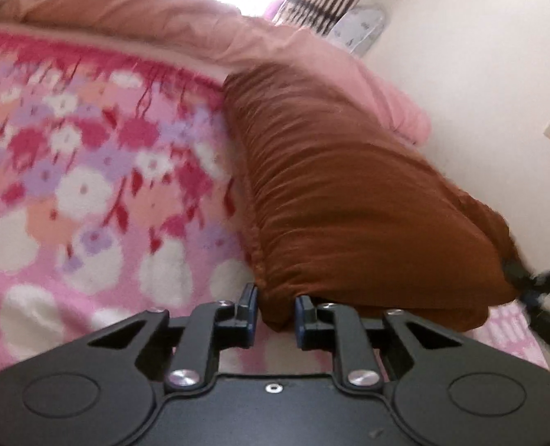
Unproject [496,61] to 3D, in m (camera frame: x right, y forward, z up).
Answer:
(1.177, 1.137, 0.851)

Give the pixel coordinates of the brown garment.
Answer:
(351, 211)

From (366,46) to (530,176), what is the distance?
1.679 metres

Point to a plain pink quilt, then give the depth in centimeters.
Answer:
[195, 19], 58.2 centimeters

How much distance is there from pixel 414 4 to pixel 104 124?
7.948 ft

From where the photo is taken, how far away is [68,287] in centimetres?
13.7

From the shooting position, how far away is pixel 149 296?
0.168 m

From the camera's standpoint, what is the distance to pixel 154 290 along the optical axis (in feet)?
0.568

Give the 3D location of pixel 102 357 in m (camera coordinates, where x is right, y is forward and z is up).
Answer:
(-0.042, 0.061, -0.033)

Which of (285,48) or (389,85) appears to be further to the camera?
(389,85)

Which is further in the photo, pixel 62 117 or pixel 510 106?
pixel 510 106

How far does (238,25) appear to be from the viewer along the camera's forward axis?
0.665 metres

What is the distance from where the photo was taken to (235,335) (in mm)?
99

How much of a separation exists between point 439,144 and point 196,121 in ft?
5.035

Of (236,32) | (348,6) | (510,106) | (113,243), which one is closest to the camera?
(113,243)

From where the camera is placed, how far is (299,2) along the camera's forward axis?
195.1 cm

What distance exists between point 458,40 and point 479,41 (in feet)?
0.529

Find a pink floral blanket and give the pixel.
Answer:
(64, 179)

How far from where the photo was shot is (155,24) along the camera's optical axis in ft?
1.741

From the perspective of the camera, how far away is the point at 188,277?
0.196 m
